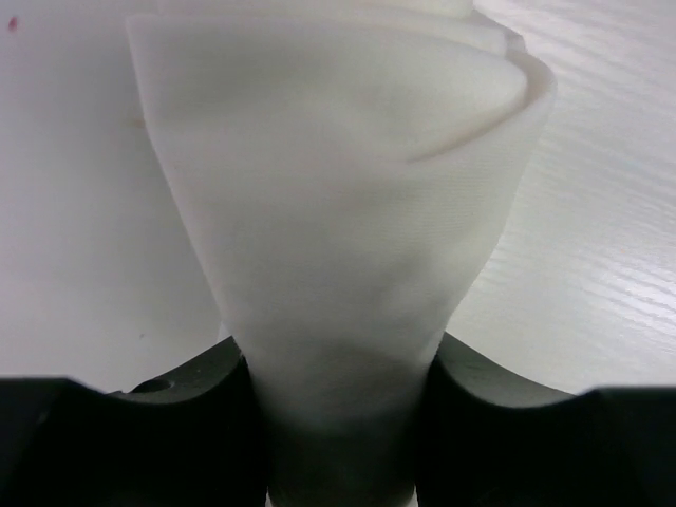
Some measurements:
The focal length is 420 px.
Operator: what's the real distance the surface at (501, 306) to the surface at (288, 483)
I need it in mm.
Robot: approx. 109 mm
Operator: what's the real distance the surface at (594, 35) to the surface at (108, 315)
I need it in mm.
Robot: approx. 204 mm
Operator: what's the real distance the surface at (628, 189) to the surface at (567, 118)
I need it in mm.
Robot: approx. 37 mm
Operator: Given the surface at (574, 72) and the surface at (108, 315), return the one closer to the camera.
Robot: the surface at (574, 72)
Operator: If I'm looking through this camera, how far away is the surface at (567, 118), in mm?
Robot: approx. 141 mm
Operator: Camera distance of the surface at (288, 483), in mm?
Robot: approx. 100 mm
